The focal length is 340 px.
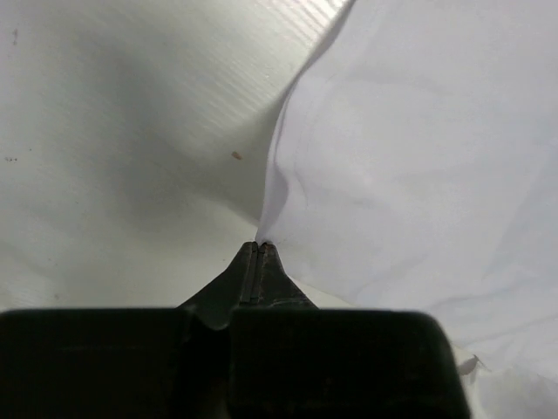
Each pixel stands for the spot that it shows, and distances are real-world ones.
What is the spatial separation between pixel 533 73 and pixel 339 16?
12.1cm

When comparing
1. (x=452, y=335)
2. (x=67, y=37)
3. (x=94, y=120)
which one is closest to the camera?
(x=67, y=37)

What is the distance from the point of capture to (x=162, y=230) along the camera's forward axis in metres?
0.218

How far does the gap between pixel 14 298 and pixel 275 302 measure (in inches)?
9.27

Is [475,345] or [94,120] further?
[475,345]

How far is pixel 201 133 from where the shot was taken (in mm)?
187

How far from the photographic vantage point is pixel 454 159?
219 mm

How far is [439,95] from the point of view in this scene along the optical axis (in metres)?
0.194

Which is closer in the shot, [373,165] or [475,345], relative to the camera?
[373,165]

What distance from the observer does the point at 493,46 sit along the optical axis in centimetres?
18.2

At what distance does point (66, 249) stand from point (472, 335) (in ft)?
1.161

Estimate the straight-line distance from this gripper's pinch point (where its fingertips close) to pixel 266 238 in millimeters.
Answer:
83

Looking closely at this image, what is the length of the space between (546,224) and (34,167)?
35.1 centimetres

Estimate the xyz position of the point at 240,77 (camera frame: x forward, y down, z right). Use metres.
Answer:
(0.174, -0.069, -0.016)

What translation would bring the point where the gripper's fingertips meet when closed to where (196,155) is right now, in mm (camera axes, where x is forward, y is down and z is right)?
(44, -49, -38)

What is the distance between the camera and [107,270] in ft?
0.755

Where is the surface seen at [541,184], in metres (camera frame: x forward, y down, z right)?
(0.239, -0.020, 0.190)

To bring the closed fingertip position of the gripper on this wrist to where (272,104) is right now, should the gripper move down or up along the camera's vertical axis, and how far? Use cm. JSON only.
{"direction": "up", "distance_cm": 7.5}

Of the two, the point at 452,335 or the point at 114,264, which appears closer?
the point at 114,264

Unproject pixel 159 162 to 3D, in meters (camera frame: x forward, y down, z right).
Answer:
(0.193, -0.028, -0.064)

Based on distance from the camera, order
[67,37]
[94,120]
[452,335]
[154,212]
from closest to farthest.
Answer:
[67,37], [94,120], [154,212], [452,335]

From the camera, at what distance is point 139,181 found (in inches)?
7.79

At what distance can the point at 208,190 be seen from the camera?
20.7cm

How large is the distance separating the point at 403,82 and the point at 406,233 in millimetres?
110

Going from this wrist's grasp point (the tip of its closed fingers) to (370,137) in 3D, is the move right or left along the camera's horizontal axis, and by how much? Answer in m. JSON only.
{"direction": "right", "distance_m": 0.063}

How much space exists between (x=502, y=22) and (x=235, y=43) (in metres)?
0.139

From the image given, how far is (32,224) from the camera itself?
0.204m
